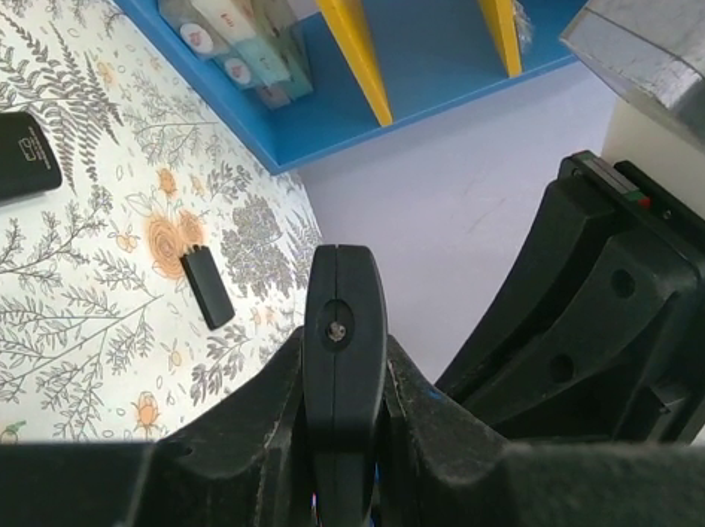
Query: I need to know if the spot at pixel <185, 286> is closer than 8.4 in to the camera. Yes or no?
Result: No
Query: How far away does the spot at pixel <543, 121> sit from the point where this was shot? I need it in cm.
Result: Estimated at 72.4 cm.
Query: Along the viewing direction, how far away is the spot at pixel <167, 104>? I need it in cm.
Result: I'd say 45.5 cm.
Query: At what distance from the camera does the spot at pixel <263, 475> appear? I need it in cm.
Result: The camera is 6.1 cm from the spot at pixel <263, 475>.
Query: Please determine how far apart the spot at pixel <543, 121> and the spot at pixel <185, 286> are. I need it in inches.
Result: Approximately 20.4 in.
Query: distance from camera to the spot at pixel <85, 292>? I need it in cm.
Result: The spot at pixel <85, 292> sits about 29.9 cm away.
